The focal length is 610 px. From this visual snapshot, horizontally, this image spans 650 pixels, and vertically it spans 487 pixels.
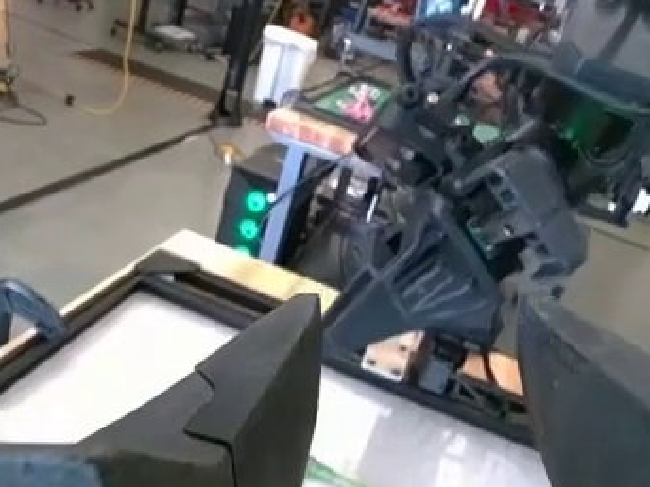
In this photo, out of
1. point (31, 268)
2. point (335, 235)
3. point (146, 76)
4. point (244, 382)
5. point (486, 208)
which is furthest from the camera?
point (146, 76)

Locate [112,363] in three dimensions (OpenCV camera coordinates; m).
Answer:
(-0.209, 0.119, 0.627)

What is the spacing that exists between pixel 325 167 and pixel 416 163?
1.636 meters

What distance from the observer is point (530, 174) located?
24.3 centimetres

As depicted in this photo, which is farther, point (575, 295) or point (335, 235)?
point (575, 295)

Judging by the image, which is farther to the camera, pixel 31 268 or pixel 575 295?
pixel 575 295

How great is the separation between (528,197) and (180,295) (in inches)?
22.30

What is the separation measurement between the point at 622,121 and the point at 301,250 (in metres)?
2.093

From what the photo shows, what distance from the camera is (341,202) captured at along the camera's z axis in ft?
9.262

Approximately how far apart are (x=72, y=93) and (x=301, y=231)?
2.571 metres

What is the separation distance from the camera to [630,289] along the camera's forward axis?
12.009 ft

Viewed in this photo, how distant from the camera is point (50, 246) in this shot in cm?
245.3

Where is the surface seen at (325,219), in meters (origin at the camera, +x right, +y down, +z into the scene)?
(0.009, -0.104, 2.692)

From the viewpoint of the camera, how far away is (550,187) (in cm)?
24.3

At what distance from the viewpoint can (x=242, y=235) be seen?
2369 mm

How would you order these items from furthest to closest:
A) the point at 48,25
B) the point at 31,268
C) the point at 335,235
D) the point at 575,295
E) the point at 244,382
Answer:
1. the point at 48,25
2. the point at 575,295
3. the point at 335,235
4. the point at 31,268
5. the point at 244,382

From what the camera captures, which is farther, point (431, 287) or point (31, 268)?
point (31, 268)

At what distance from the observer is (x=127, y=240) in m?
2.643

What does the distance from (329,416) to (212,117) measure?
13.205 ft

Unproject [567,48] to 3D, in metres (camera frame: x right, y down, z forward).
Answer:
(0.113, -0.091, 0.274)

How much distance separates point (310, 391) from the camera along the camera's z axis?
0.299 ft

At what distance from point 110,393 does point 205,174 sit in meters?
2.999

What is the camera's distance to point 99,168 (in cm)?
320.4
